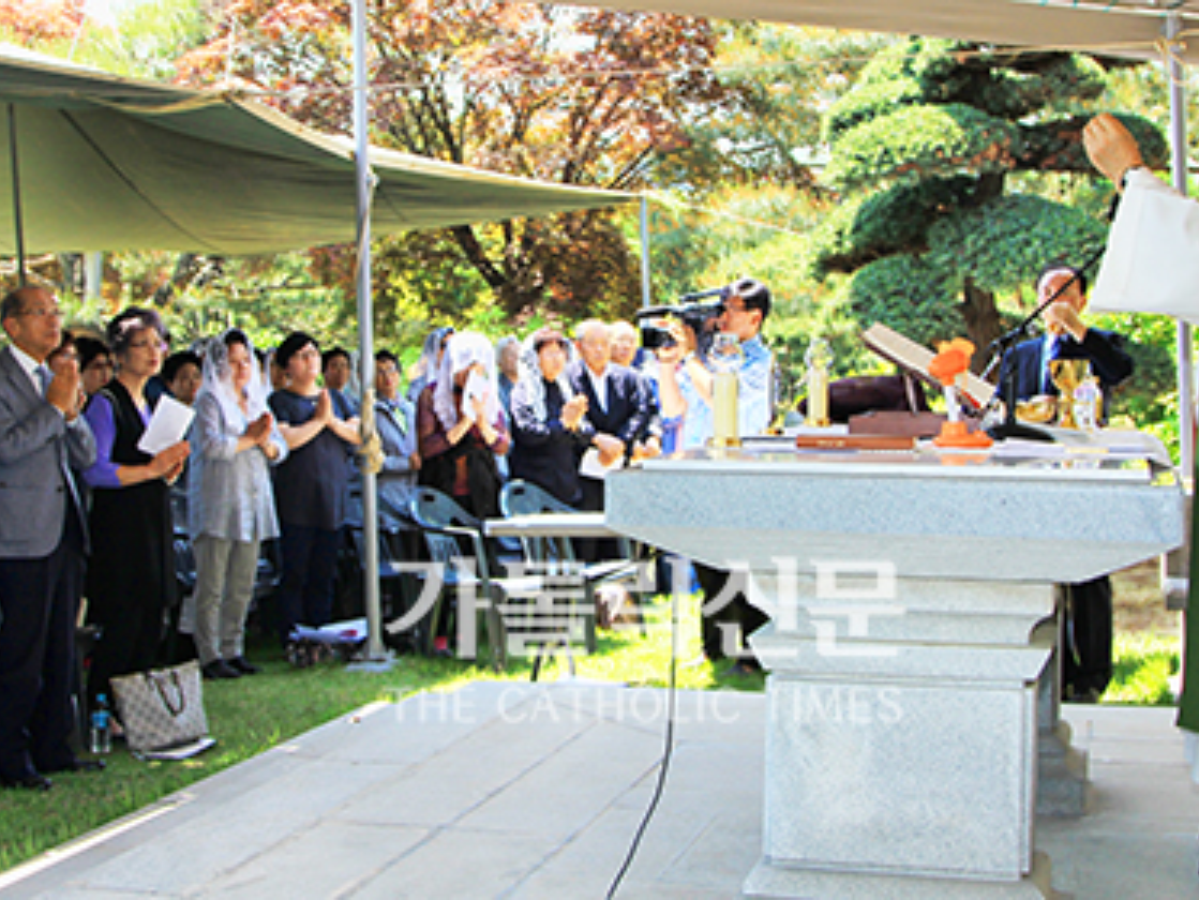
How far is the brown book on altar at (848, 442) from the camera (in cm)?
309.2
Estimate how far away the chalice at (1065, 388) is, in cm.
416.0
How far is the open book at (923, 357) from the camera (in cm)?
343.9
